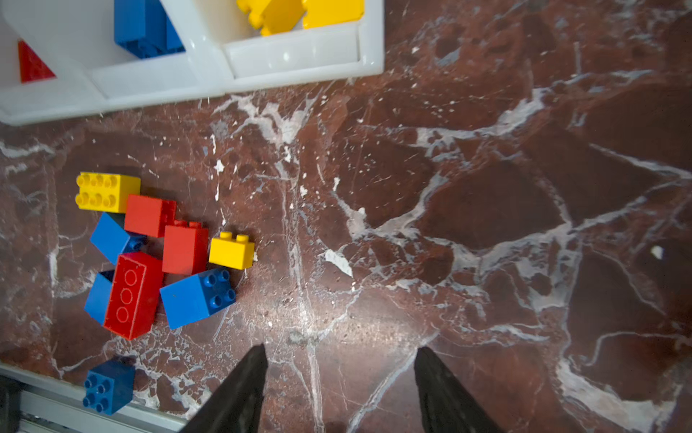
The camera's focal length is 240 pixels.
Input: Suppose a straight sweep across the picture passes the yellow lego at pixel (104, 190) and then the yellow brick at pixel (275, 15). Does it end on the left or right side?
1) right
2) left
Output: 1)
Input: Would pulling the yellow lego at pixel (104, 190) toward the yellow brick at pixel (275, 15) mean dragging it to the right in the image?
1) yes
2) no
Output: 1)
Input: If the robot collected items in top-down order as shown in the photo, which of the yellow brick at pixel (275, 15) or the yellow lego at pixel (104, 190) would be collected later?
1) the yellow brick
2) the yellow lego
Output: 2)
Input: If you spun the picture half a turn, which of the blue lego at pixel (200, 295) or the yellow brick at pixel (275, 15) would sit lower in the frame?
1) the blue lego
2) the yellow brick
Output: 2)
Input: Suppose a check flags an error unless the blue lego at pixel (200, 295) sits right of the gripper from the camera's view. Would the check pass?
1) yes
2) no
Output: 2)
